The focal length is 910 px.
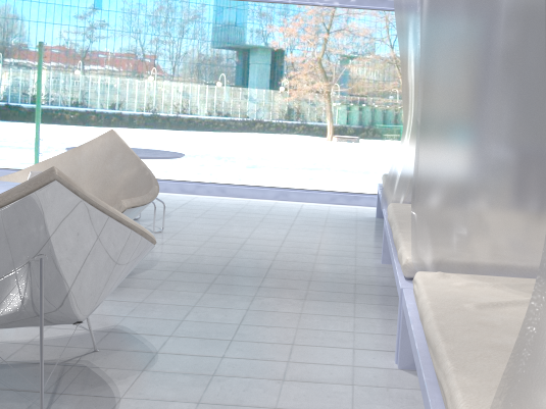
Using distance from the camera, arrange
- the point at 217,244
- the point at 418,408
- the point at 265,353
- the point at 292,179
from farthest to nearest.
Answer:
the point at 292,179 > the point at 217,244 > the point at 265,353 > the point at 418,408

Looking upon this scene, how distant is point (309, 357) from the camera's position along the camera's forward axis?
142 inches

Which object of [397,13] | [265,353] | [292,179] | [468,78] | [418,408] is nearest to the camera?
[418,408]

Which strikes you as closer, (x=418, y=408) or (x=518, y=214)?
(x=418, y=408)

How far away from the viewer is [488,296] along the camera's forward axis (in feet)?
9.73

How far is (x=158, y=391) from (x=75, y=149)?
7.43 ft

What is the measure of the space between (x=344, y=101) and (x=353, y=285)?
5.44 meters

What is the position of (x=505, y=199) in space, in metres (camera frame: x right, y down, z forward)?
(0.89, -0.02, 3.42)

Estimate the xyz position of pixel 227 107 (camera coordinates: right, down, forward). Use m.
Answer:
(-0.52, -1.10, 10.31)

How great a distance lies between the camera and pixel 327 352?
3.68 meters

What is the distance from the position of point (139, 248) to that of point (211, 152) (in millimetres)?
7341

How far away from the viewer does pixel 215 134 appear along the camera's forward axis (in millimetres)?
10363

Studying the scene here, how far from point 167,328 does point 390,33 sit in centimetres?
682

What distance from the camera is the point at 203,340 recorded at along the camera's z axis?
3773 millimetres

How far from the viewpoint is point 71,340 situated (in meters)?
3.69

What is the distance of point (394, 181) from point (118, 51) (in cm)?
552

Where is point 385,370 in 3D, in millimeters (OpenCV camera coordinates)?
(427, 629, 3467)

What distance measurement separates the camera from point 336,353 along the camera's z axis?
3669mm

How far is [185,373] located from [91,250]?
0.66 meters

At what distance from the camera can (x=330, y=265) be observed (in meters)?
5.53

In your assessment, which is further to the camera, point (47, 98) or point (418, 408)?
point (47, 98)

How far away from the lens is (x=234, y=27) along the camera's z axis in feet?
33.5

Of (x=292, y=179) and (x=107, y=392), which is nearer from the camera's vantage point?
(x=107, y=392)
